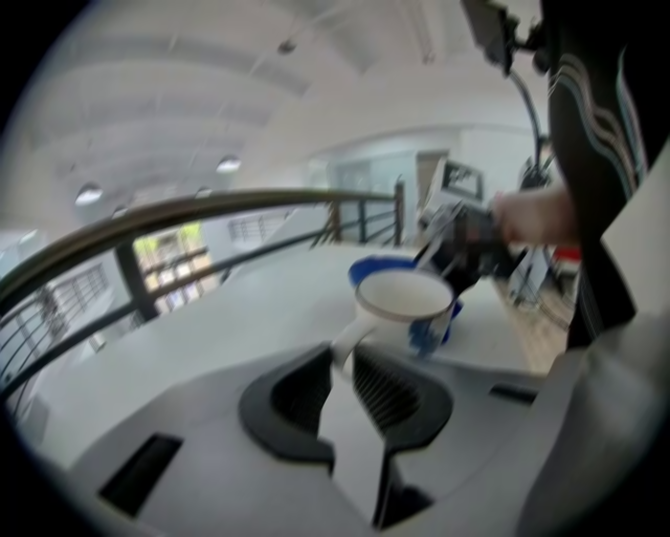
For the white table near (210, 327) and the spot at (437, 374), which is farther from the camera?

The white table near (210, 327) is further away.

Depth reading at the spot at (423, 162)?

The depth is 147.3 inches.

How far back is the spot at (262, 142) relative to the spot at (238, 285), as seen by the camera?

126.5 inches, approximately.

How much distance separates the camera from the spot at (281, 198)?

The depth is 27.0 inches.

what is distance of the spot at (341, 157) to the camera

I'd say 161.3 inches.

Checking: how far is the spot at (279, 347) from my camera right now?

About 8.1 inches from the camera.

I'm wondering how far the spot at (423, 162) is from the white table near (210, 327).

Best guess: 211.7 inches.

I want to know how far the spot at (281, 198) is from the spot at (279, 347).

Around 26.6 inches, point to point.

